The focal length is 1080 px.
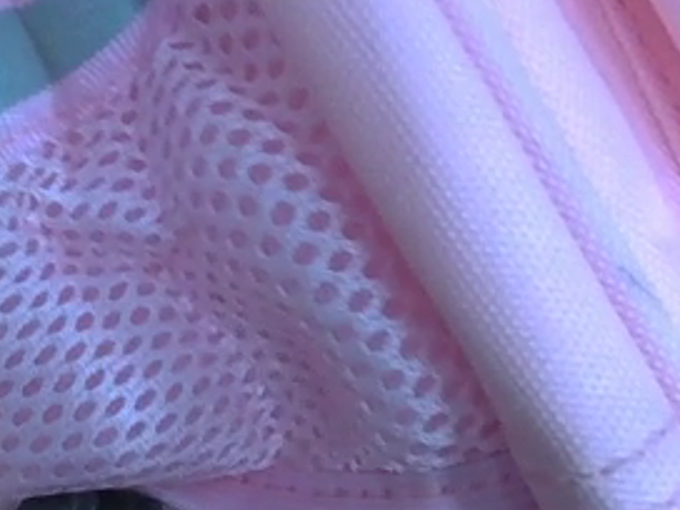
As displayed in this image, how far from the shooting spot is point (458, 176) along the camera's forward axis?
0.391 ft

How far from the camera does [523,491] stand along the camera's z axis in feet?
0.438

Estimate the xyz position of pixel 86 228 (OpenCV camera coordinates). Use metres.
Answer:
(-0.028, -0.003, 0.119)

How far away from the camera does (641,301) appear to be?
0.430 ft

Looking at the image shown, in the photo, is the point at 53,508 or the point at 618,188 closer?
the point at 53,508

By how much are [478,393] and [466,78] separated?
0.115 feet

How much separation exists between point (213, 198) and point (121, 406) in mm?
25

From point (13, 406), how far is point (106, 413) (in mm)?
10

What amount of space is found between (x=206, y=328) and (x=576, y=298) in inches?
1.59

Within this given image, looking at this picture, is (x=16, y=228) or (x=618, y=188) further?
(x=618, y=188)

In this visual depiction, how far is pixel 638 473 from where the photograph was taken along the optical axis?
12.8 centimetres

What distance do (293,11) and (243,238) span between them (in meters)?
0.024

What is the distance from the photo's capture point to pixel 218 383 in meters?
0.124

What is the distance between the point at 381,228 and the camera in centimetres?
12.2

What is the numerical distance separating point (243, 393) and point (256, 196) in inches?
0.93

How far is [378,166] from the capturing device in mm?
119

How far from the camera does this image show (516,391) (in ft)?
0.407

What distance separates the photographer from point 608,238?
130 millimetres

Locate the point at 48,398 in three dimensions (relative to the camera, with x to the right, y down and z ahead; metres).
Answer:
(-0.032, 0.016, 0.115)

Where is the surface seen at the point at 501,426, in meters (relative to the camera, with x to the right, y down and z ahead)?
(0.018, 0.020, 0.130)
